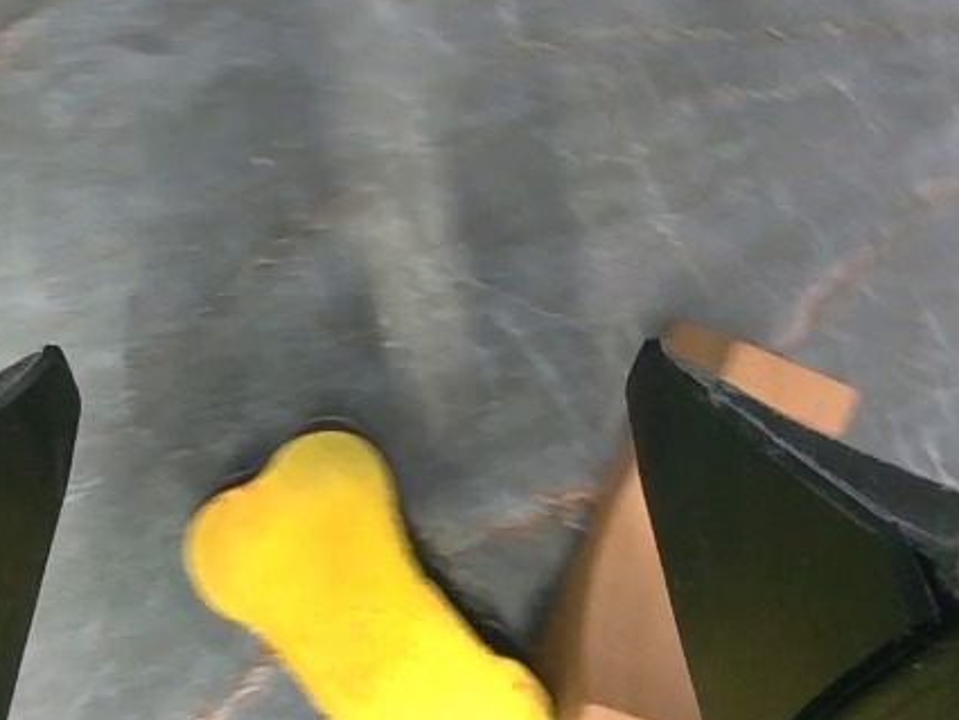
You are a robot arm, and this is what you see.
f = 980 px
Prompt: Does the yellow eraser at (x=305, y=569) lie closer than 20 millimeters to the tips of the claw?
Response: no

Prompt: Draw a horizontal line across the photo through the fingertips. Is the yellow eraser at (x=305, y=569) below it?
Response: yes

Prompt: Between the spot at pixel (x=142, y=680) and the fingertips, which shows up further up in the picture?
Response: the fingertips

